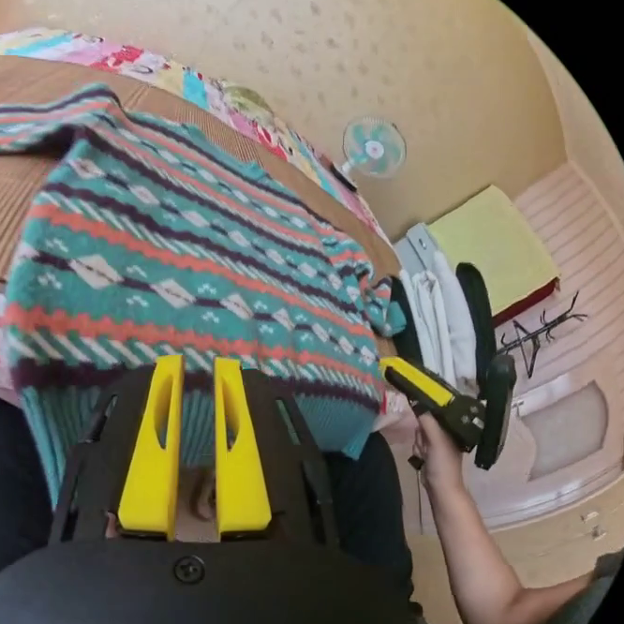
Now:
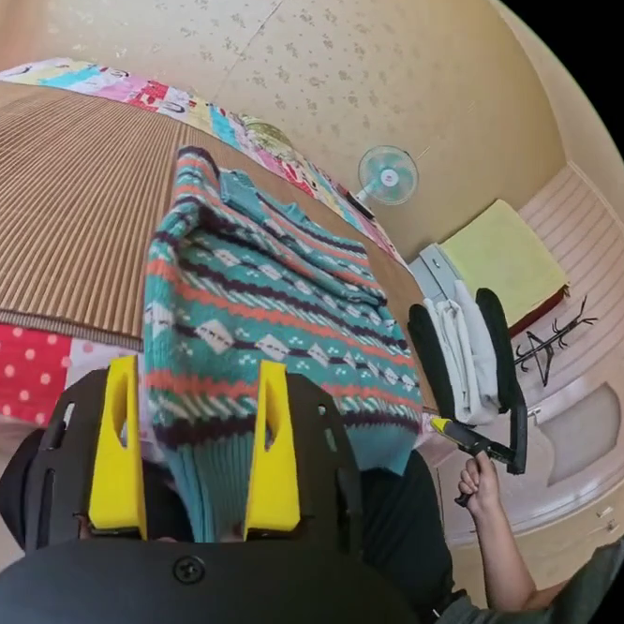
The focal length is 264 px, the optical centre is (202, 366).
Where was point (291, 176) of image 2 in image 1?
[265, 140]
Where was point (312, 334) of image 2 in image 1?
[236, 284]
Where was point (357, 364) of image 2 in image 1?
[296, 324]
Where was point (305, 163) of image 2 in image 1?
[286, 130]
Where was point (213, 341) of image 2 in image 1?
[87, 282]
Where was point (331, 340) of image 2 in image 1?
[260, 294]
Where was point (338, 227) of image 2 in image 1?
[309, 191]
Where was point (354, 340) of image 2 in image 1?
[300, 299]
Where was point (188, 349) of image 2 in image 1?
[52, 289]
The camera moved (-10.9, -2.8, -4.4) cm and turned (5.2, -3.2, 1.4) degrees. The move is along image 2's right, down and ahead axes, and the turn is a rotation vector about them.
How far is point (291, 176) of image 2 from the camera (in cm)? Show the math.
In image 1: (265, 140)
Lens distortion: too large to triangulate
Estimated depth ≈ 95.8 cm
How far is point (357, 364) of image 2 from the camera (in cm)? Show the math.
In image 1: (296, 324)
Lens distortion: too large to triangulate
Estimated depth ≈ 40.4 cm
